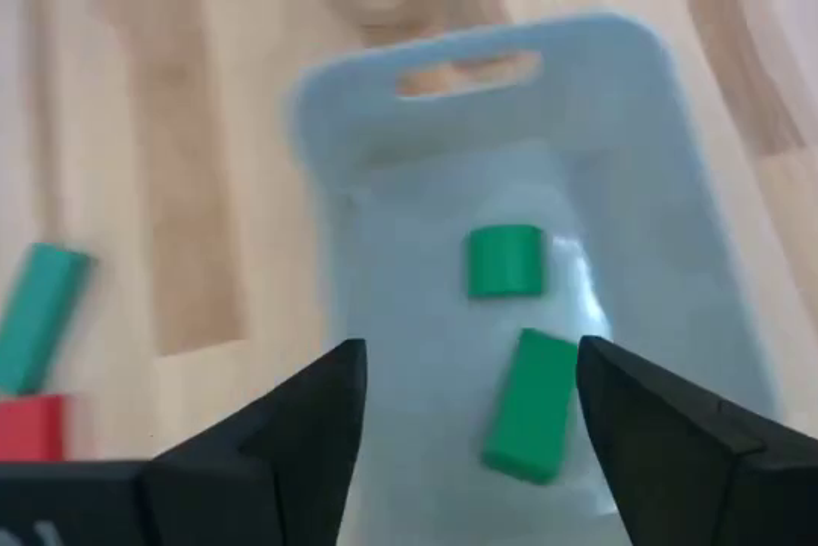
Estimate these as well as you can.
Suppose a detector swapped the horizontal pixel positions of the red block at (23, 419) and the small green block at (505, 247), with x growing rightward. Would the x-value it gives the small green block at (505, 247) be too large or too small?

Too small

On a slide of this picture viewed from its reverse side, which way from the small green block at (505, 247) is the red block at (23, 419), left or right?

Right

